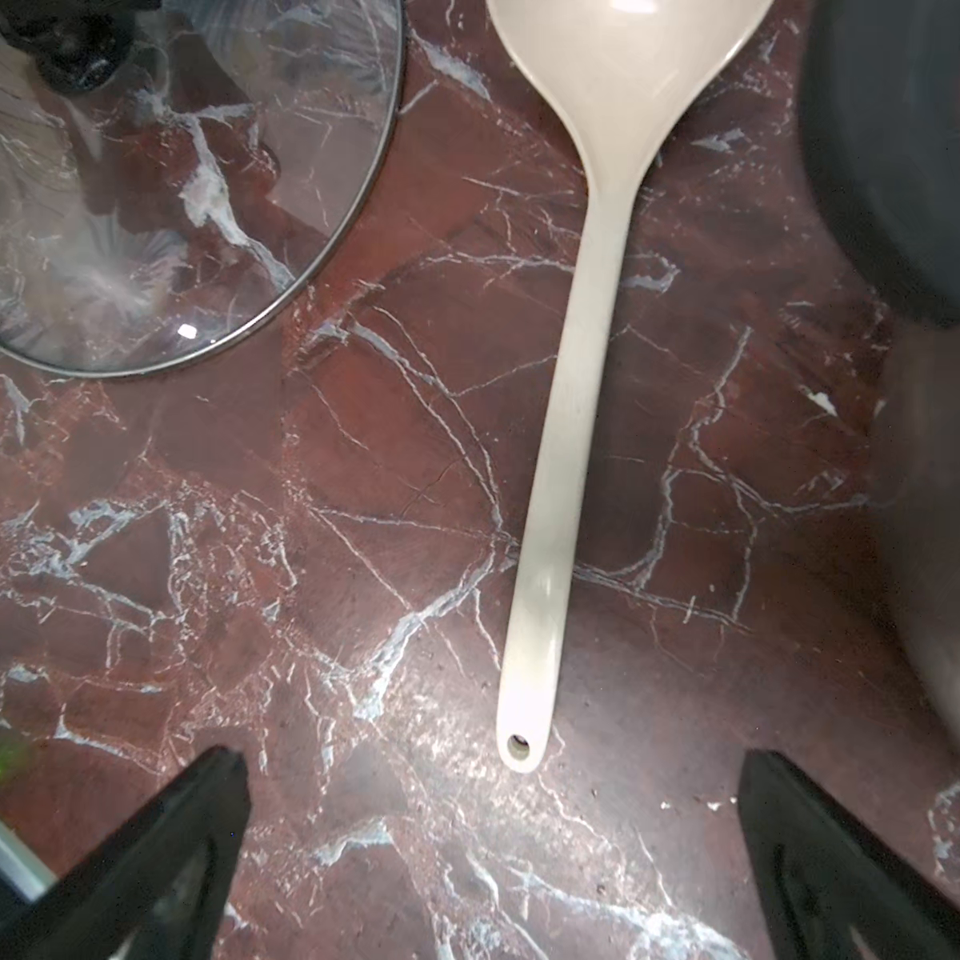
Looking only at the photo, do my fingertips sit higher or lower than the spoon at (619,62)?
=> lower
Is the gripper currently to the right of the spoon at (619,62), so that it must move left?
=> nope
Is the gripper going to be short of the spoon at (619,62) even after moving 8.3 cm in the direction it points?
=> yep
